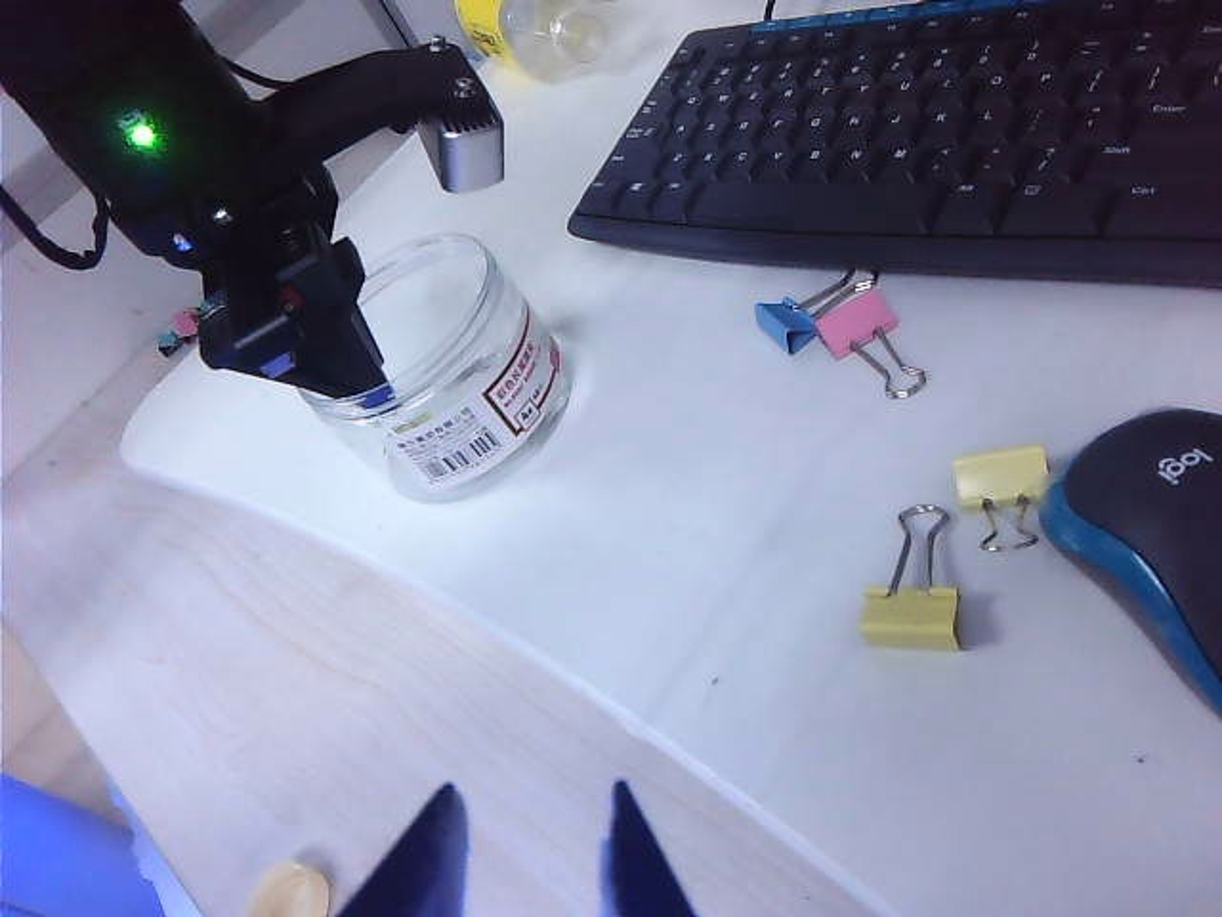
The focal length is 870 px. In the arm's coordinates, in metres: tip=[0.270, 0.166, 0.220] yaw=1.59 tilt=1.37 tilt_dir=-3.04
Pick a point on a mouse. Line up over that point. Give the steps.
Mouse: pixel (1154, 528)
Spot straight below the gripper: below the image
Offset right in the image ≈ 0.096 m
Offset up in the image ≈ 0.093 m
Image right, in the arm's axes = (cos(yaw), sin(yaw)) = (cos(1.59), sin(1.59)) = (-0.019, 1.000)
Image up, in the arm's axes = (-sin(yaw), cos(yaw)) = (-1.000, -0.019)
Move = offset right × image right + offset up × image up = 0.096 × (-0.019, 1.000) + 0.093 × (-1.000, -0.019) = (-0.095, 0.094) m
Target = tip + move = (0.270, 0.166) + (-0.095, 0.094) = (0.175, 0.260) m
Length of the move = √((-0.095)² + 0.094²) = 0.134 m
Lined up to begin with (within 0.02 m)? 0.134 ≥ 0.02, so no
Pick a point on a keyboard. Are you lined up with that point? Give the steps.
Keyboard: pixel (917, 117)
Spot straight below the gripper: below the image
Offset right in the image ≈ 0.091 m
Offset up in the image ≈ 0.307 m
Image right, in the arm's axes = (cos(yaw), sin(yaw)) = (cos(1.59), sin(1.59)) = (-0.019, 1.000)
Image up, in the arm's axes = (-sin(yaw), cos(yaw)) = (-1.000, -0.019)
Move = offset right × image right + offset up × image up = 0.091 × (-0.019, 1.000) + 0.307 × (-1.000, -0.019) = (-0.309, 0.085) m
Target = tip + move = (0.270, 0.166) + (-0.309, 0.085) = (-0.039, 0.251) m
Length of the move = √((-0.309)² + 0.085²) = 0.320 m
Lined up (within 0.02 m)? 0.320 ≥ 0.02, so no
